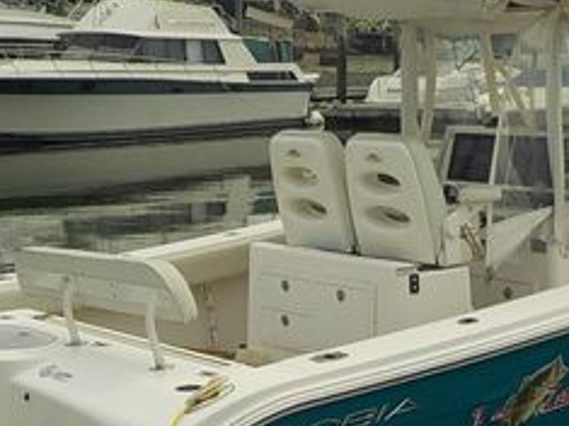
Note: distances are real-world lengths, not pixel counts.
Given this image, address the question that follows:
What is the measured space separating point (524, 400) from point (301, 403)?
116 cm

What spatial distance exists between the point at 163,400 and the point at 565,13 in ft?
8.73

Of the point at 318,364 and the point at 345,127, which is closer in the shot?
the point at 318,364

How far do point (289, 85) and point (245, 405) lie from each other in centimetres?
2661

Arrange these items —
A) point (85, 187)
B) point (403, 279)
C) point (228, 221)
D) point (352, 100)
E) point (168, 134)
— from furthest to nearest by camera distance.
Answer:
point (352, 100)
point (168, 134)
point (85, 187)
point (228, 221)
point (403, 279)

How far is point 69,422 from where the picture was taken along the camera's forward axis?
4423mm

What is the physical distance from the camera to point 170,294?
174 inches

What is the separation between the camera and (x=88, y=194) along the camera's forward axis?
18728mm

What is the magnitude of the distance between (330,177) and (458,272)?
704 millimetres

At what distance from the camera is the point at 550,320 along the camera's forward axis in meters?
4.83

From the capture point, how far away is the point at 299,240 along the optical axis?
5.78 metres

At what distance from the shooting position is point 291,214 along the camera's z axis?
5758 mm

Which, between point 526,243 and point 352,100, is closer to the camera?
point 526,243

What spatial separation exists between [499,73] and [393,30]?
2.22 ft

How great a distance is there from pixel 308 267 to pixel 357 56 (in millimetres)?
44105

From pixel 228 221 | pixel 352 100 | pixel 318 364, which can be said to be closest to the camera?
pixel 318 364

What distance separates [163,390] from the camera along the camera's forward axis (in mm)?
4420

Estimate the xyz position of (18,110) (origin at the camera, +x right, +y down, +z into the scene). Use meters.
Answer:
(-5.32, -2.05, 25.57)

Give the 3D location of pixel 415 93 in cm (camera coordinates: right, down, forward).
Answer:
(63, -58, 619)

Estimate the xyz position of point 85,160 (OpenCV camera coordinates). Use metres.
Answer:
(-3.67, -0.96, 23.60)

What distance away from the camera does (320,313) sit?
5.41m

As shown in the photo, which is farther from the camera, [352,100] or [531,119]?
[352,100]

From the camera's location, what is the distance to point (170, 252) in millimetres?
6173
